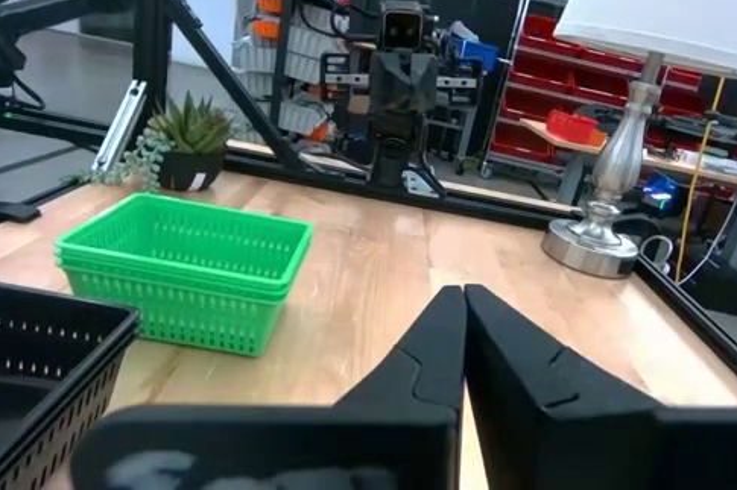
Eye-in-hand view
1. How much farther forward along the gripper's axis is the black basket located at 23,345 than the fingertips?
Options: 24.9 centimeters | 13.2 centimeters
13.2 centimeters
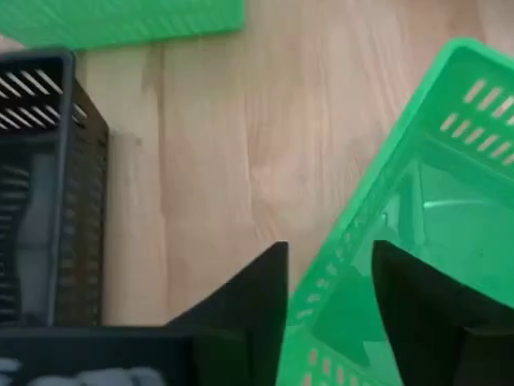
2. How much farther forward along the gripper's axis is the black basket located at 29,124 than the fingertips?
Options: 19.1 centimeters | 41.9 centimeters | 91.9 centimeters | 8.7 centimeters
8.7 centimeters
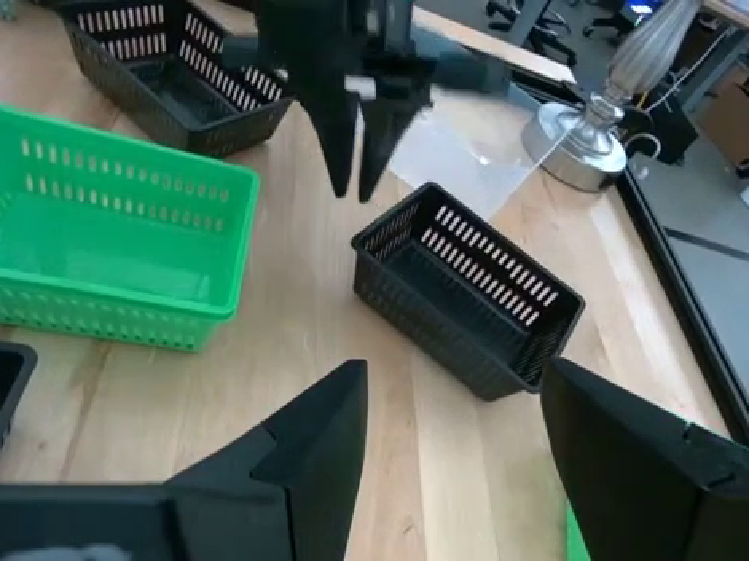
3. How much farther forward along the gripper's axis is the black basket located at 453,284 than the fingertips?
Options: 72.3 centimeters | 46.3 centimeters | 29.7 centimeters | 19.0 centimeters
29.7 centimeters
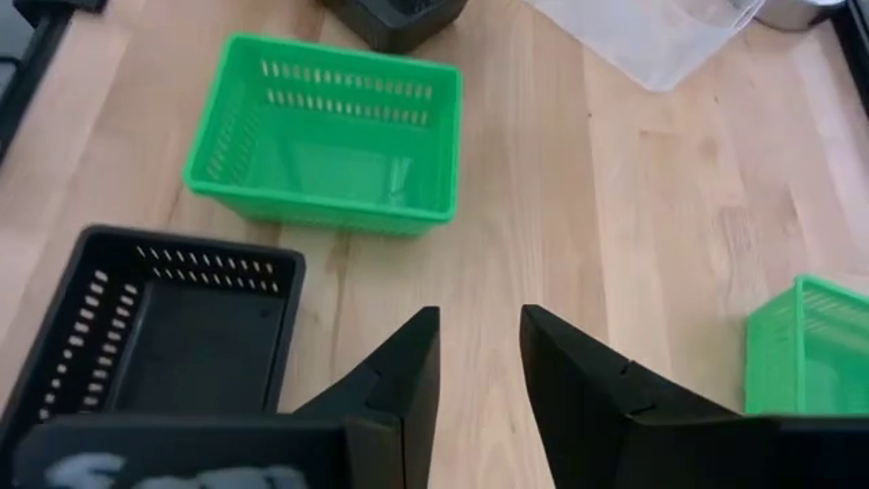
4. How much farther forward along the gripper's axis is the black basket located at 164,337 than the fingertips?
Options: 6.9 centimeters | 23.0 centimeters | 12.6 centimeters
12.6 centimeters
